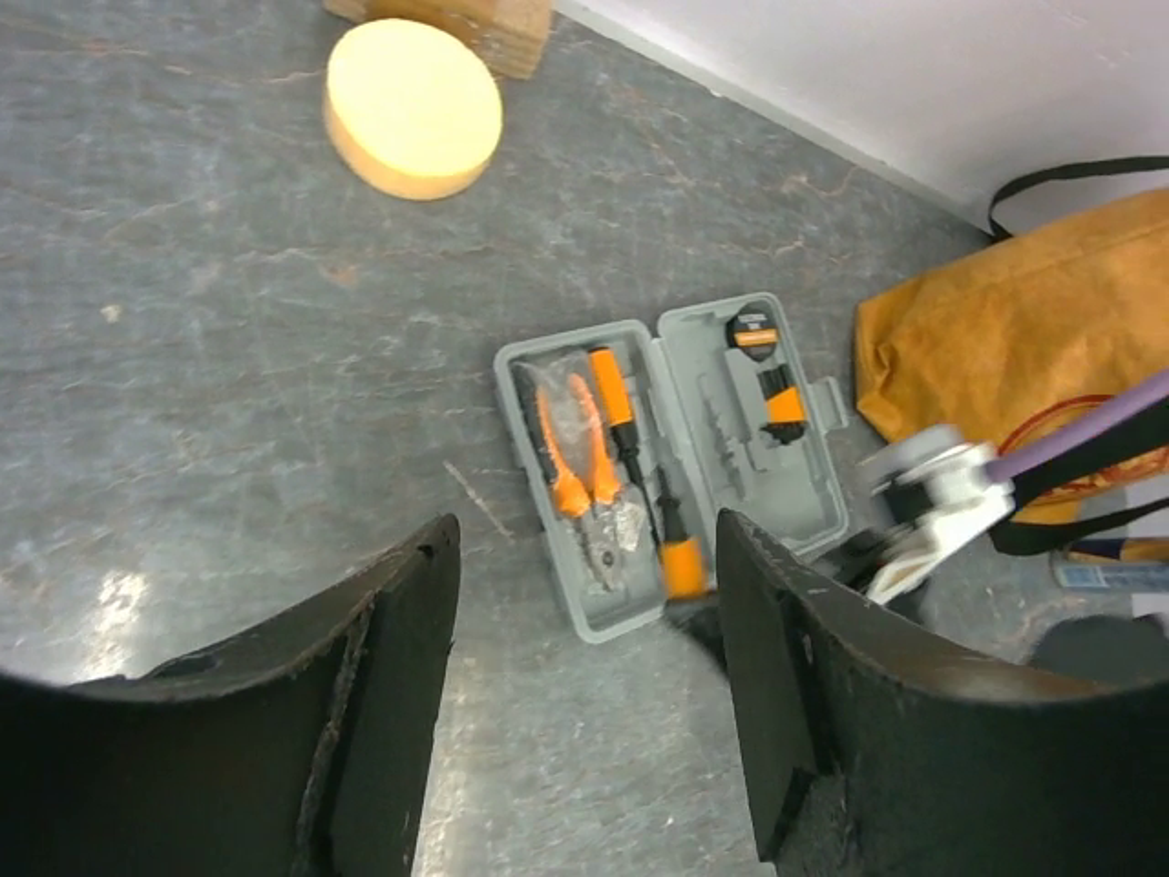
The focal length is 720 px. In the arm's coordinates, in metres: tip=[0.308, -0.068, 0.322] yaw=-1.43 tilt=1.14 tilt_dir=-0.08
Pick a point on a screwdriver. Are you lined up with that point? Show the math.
Screwdriver: pixel (607, 373)
Spot straight below the gripper: (362, 580)
Error right in the image ≈ 0.148 m
Error up in the image ≈ 0.142 m
Image right, in the arm's axes = (cos(yaw), sin(yaw)) = (cos(-1.43), sin(-1.43)) = (0.140, -0.990)
Image up, in the arm's axes = (-sin(yaw), cos(yaw)) = (0.990, 0.140)
Move = error right × image right + error up × image up = 0.148 × (0.140, -0.990) + 0.142 × (0.990, 0.140) = (0.161, -0.127) m
Goal = tip + move = (0.308, -0.068) + (0.161, -0.127) = (0.469, -0.195) m
Distance to move = √(0.161² + (-0.127)²) = 0.205 m
Lined up (within 0.02 m)? 0.205 ≥ 0.02, so no
